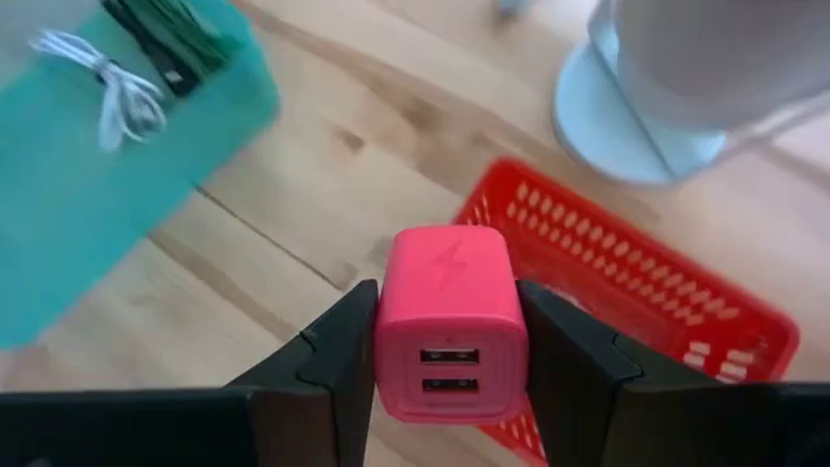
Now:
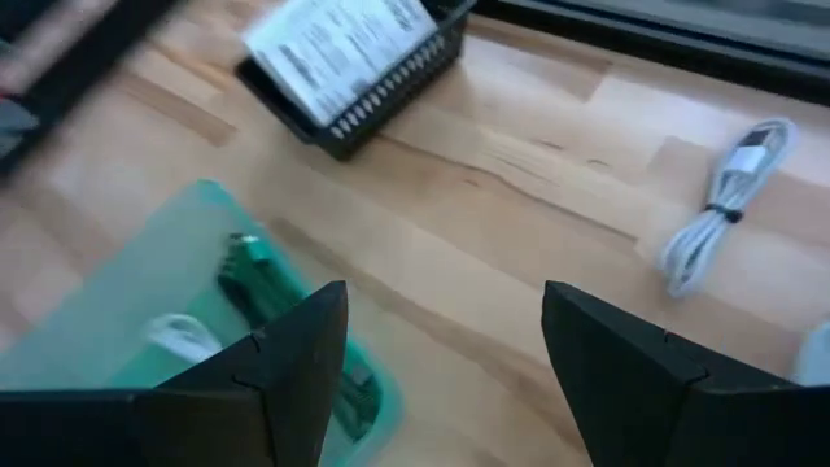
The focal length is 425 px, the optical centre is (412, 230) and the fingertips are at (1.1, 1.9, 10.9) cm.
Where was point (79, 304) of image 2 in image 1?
out of view
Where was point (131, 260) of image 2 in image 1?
out of view
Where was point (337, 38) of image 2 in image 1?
out of view
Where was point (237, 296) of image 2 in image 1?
[130, 20]
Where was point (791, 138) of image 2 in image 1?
out of view
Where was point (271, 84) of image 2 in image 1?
out of view
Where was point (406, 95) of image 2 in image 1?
out of view
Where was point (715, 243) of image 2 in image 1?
out of view
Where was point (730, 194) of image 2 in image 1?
out of view
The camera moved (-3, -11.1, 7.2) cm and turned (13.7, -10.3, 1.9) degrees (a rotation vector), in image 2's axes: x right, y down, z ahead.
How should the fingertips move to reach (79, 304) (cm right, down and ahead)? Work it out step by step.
In image 1: out of view, so can't triangulate
Depth by eye ≈ 25.0 cm
Right of the camera ≈ -19.9 cm
Down from the camera ≈ 4.4 cm
Offset = (right, down, depth) - fingertips = (-19.9, 4.4, 25.0) - (1.1, 1.9, 10.9) = (-21.0, 2.5, 14.1) cm
Between the fingers? no
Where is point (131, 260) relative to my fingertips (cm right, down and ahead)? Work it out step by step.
In image 1: out of view, so can't triangulate
Depth by eye ≈ 25.4 cm
Right of the camera ≈ -17.0 cm
Down from the camera ≈ 1.8 cm
Offset = (right, down, depth) - fingertips = (-17.0, 1.8, 25.4) - (1.1, 1.9, 10.9) = (-18.1, -0.1, 14.5) cm
Between the fingers? no
